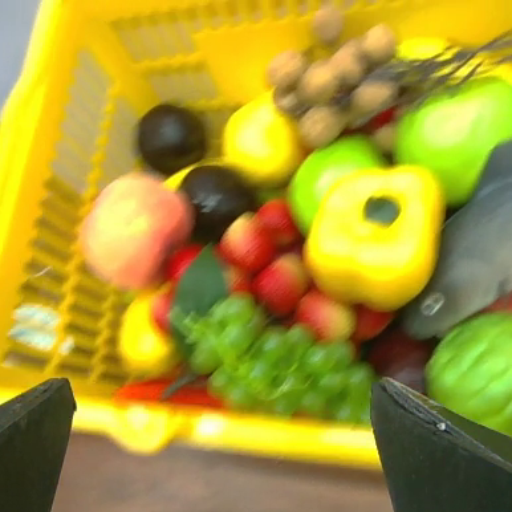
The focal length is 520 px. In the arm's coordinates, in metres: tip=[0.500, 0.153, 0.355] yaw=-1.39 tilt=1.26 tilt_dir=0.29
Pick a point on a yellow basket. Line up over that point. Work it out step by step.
Yellow basket: at (15, 265)
Spot straight below the gripper: (292, 441)
Offset right in the picture ~ -0.180 m
Offset up in the picture ~ 0.123 m
Picture right, in the arm's axes = (cos(yaw), sin(yaw)) = (cos(-1.39), sin(-1.39)) = (0.180, -0.984)
Picture up, in the arm's axes = (-sin(yaw), cos(yaw)) = (0.984, 0.180)
Move = offset right * picture right + offset up * picture up = -0.180 * (0.180, -0.984) + 0.123 * (0.984, 0.180) = (0.089, 0.199) m
Goal = tip + move = (0.500, 0.153) + (0.089, 0.199) = (0.589, 0.352) m
Length of the move = sqrt(0.089**2 + 0.199**2) = 0.218 m
Lined up already (within 0.02 m)? 0.218 >= 0.02, so no
